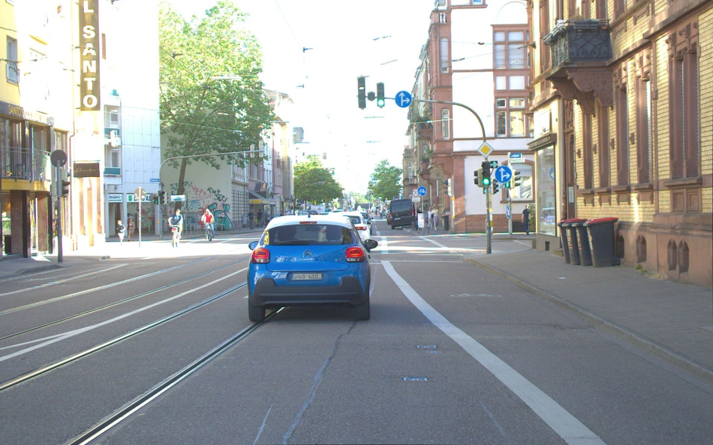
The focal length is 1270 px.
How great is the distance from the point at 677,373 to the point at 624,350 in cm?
203

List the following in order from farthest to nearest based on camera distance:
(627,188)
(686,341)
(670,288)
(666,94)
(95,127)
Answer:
(95,127) → (627,188) → (666,94) → (670,288) → (686,341)

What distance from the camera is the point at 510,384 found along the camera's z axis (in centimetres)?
1132

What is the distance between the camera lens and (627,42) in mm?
28565

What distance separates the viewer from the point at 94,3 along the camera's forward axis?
5251 cm

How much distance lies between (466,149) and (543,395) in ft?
215

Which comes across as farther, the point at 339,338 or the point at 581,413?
the point at 339,338

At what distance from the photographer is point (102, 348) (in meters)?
14.8

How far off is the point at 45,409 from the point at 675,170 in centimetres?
1604

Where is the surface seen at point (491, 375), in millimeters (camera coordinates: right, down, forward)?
(1293, 1482, 12013)

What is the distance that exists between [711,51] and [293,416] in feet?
44.0

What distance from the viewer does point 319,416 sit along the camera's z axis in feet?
31.5

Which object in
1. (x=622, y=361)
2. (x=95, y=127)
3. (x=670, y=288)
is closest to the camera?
(x=622, y=361)

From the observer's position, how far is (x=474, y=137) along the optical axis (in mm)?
75985

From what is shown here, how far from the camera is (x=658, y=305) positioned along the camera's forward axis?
18.5 meters

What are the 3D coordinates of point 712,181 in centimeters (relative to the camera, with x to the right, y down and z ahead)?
(583, -58, 2067)

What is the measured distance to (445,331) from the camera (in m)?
16.5

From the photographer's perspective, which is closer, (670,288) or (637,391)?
(637,391)

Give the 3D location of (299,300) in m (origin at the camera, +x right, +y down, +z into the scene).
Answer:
(-0.72, 1.08, 16.78)

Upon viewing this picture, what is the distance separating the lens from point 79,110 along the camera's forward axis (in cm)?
5153

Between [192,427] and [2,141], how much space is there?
34436 mm

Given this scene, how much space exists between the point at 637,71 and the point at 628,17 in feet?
5.70

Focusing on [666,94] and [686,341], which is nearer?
[686,341]
